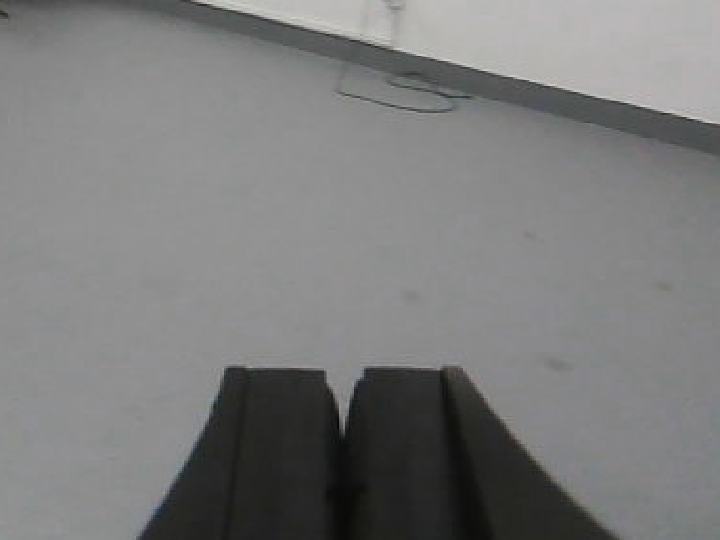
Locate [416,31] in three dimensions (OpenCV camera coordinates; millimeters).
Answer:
(217, -905, 3560)

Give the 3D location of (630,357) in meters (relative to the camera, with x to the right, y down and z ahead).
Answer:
(0.512, 0.164, 1.834)

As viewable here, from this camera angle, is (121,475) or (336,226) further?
(336,226)

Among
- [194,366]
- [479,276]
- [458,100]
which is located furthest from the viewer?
[458,100]

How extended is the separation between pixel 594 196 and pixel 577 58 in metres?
0.89

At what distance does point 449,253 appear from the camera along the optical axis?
2.19 metres

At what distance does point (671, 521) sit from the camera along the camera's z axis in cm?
145.0

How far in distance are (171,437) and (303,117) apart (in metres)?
1.62

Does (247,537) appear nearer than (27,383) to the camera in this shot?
Yes

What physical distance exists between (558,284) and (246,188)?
876mm

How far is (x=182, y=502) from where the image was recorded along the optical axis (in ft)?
0.38

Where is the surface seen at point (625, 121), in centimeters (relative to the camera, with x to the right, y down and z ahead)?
(85.4, -47.7, 305.2)

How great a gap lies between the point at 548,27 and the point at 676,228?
1154 millimetres

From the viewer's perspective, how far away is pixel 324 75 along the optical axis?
11.262 ft

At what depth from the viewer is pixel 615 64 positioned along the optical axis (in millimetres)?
3121

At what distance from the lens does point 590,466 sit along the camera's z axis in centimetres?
155.4

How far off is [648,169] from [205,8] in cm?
233.7

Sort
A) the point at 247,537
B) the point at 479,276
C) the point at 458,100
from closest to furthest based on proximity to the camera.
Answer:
the point at 247,537 → the point at 479,276 → the point at 458,100

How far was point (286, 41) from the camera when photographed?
3.88 m

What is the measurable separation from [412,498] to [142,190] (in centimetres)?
243.4

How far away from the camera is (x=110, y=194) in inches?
96.13

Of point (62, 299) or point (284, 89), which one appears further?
point (284, 89)

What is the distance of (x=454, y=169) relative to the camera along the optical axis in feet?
8.63
